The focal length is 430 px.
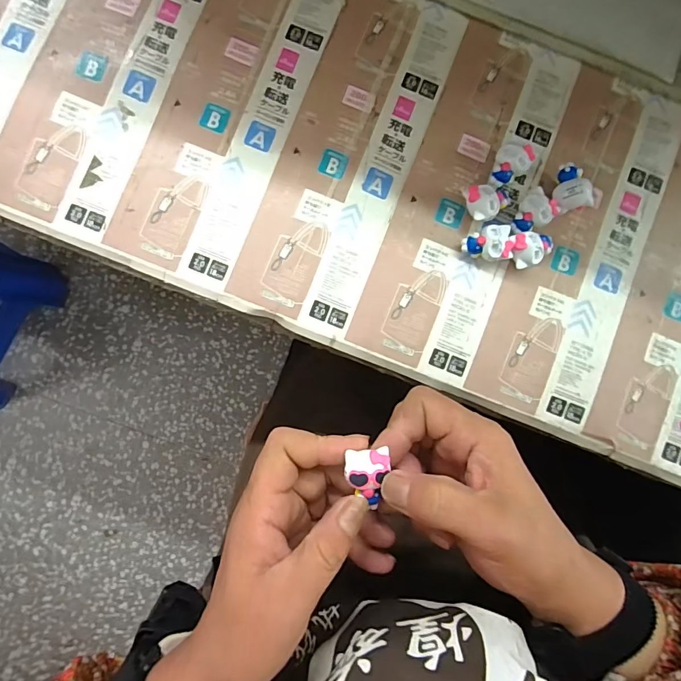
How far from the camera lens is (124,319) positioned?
103.0cm

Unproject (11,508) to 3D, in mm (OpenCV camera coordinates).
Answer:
(-757, 385, 997)

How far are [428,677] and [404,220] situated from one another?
0.279 meters

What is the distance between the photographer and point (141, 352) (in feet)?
3.364

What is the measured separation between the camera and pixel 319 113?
0.328 m

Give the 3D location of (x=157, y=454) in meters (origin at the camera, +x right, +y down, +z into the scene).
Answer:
(-0.428, 0.267, 1.013)

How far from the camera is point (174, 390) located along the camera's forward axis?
102.4 centimetres

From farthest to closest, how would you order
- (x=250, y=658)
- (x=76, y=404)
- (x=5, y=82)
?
(x=76, y=404) > (x=5, y=82) > (x=250, y=658)

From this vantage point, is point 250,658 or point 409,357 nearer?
point 250,658

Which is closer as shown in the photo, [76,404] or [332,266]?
[332,266]

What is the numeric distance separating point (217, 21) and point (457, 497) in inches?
14.59

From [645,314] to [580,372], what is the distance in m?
0.071

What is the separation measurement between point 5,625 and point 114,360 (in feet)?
2.130

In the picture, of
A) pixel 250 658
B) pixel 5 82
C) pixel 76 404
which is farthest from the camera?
pixel 76 404

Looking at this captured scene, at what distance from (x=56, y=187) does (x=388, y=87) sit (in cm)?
25.9

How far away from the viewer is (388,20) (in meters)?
0.336

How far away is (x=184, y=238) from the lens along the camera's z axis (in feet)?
1.050

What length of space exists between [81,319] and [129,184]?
2.766ft

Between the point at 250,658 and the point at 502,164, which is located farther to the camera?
the point at 502,164

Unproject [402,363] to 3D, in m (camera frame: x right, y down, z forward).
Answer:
(0.046, 0.017, 0.322)

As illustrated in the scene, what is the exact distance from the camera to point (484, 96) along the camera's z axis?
1.109 ft

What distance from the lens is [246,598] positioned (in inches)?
8.38

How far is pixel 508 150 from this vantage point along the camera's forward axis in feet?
1.042
